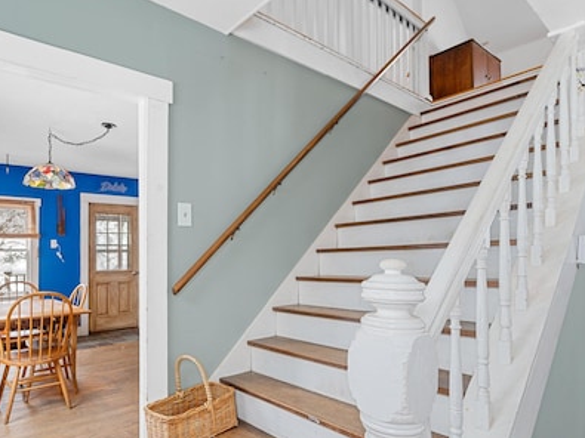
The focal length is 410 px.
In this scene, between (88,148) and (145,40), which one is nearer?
(145,40)

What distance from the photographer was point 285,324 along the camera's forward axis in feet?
7.97

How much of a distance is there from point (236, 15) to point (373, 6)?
216 centimetres

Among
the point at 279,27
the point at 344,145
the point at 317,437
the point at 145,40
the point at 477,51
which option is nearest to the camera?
the point at 317,437

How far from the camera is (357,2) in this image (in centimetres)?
374

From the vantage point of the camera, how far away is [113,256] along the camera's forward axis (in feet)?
20.4

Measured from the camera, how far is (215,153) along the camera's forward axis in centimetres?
227

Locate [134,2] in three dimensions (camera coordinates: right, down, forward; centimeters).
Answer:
(-76, -101, 196)

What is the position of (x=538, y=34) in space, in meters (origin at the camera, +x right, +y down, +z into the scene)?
(2.79, -2.10, 5.39)

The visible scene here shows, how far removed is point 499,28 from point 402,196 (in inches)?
153

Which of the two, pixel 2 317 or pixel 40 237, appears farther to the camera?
pixel 40 237

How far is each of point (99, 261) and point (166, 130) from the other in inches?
189

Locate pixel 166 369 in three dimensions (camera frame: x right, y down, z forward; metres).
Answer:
(-0.62, 0.74, 1.92)

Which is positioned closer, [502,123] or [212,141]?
[212,141]

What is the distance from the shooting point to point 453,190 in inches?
103

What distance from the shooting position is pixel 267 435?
1.84 meters

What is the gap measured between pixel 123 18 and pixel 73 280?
4845mm

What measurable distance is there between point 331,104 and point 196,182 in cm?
129

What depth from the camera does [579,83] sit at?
2.34 meters

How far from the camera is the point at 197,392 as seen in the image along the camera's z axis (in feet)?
6.49

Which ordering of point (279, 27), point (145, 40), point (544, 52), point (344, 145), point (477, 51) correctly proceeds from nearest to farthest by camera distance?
1. point (145, 40)
2. point (279, 27)
3. point (344, 145)
4. point (477, 51)
5. point (544, 52)

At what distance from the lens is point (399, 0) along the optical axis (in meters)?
4.57

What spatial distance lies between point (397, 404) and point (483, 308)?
1.99ft
